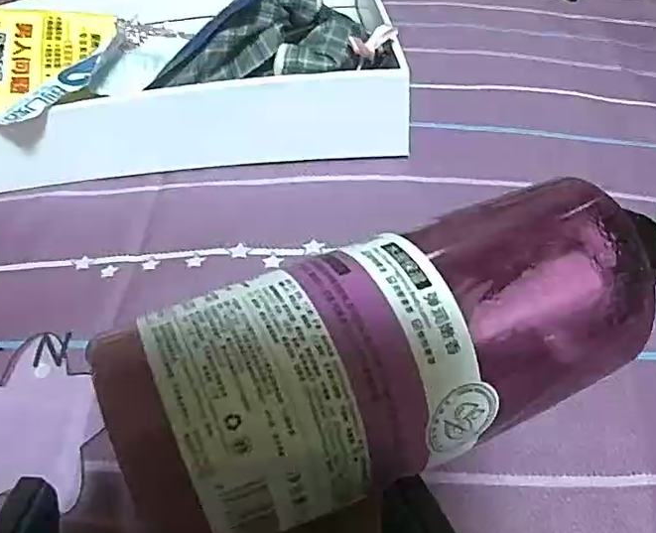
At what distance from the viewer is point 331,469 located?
112mm

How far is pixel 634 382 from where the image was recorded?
6.66 inches

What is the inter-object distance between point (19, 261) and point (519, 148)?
8.47 inches

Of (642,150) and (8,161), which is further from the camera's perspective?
(642,150)

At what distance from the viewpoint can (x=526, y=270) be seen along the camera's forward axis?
0.131 m

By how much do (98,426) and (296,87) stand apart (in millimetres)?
142

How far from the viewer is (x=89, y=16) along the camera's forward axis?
0.886 feet

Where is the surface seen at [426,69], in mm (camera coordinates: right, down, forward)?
(56, -106, 318)

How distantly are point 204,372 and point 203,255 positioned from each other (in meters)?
0.109

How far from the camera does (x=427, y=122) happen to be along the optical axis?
0.906ft

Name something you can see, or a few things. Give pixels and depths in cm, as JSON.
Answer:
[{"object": "purple pump bottle", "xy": [381, 356], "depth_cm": 11.5}]

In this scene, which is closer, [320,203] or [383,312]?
[383,312]

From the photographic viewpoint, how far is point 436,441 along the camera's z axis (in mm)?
122

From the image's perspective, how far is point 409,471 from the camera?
0.124 m

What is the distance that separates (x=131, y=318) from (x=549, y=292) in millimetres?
130

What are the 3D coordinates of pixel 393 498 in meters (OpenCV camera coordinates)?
(0.013, 0.041, 0.105)

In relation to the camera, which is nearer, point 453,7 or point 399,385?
point 399,385

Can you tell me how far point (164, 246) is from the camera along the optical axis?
218 millimetres
